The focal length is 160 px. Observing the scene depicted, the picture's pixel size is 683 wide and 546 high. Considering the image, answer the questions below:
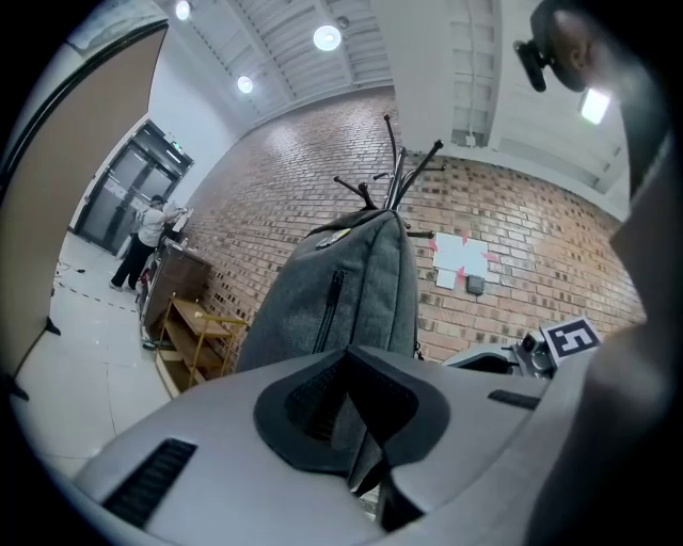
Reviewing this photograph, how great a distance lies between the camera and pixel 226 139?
9.779 feet

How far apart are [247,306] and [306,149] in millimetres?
1829

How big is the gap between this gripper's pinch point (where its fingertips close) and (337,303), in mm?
82

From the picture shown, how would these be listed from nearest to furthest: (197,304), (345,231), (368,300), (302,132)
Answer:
(368,300) → (345,231) → (197,304) → (302,132)

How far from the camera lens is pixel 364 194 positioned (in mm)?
344

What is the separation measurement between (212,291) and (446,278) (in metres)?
1.778

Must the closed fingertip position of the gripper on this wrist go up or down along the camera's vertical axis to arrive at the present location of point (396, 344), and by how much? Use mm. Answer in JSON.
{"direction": "down", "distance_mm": 24}

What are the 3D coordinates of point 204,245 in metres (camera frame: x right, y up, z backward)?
(-1.688, 0.310, -1.585)

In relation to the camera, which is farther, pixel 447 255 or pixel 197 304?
pixel 197 304

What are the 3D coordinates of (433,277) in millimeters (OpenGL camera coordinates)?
(448, -32, -739)

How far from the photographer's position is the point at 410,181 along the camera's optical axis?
0.358 meters

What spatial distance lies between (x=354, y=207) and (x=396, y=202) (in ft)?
2.342

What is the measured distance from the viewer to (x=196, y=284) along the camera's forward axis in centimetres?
117.4

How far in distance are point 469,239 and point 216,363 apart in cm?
177.4

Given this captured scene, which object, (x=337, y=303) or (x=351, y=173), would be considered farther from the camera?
(x=351, y=173)

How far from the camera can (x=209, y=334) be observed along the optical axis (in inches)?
30.30

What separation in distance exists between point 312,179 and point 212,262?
129.1cm

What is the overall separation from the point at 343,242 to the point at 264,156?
2.757 meters

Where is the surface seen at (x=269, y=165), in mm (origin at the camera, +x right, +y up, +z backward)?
(-969, 1385, -1778)

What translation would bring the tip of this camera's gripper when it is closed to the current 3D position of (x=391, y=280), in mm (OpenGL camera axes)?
(48, 42, -74)

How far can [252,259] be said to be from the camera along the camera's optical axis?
1195 mm

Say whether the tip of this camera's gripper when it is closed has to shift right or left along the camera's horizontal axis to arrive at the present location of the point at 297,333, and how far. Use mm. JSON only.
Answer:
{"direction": "left", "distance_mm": 64}

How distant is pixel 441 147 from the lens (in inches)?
10.61

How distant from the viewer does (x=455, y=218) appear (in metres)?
0.807

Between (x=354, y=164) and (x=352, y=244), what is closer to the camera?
(x=352, y=244)

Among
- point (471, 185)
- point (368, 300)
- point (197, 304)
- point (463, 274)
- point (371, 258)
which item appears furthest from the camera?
point (197, 304)

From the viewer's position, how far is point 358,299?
184mm
